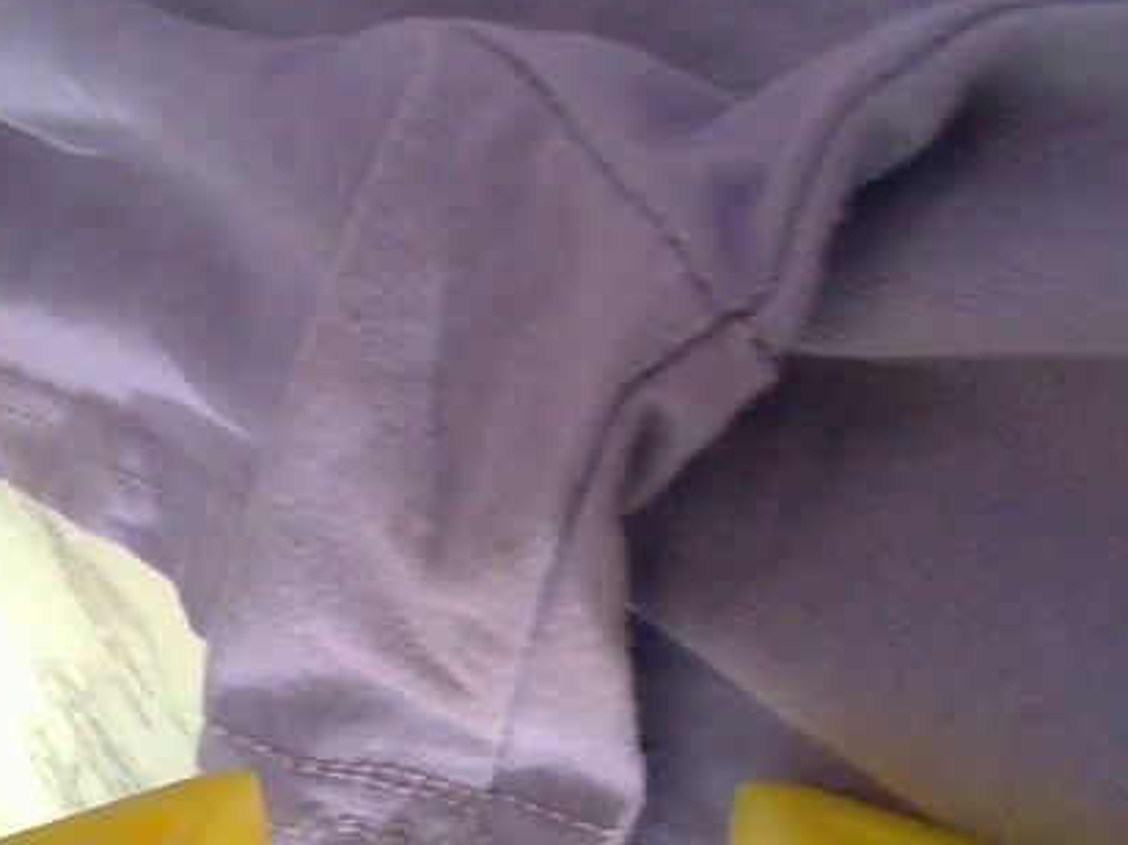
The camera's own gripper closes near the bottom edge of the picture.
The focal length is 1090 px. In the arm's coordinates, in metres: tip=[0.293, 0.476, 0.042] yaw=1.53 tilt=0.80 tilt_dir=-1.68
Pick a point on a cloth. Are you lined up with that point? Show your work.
Cloth: at (686, 273)
Going straight down, the gripper lands at: (525, 813)
Error right in the picture ≈ 0.012 m
Error up in the picture ≈ 0.051 m
Picture right, in the arm's axes = (cos(yaw), sin(yaw)) = (cos(1.53), sin(1.53)) = (0.041, 0.999)
Picture up, in the arm's axes = (-sin(yaw), cos(yaw)) = (-0.999, 0.041)
Move = error right · picture right + error up · picture up = 0.012 · (0.041, 0.999) + 0.051 · (-0.999, 0.041) = (-0.050, 0.014) m
Target = tip + move = (0.293, 0.476) + (-0.050, 0.014) = (0.243, 0.490) m
Length of the move = √((-0.050)² + 0.014²) = 0.052 m
Lined up (within 0.02 m)? 0.052 ≥ 0.02, so no
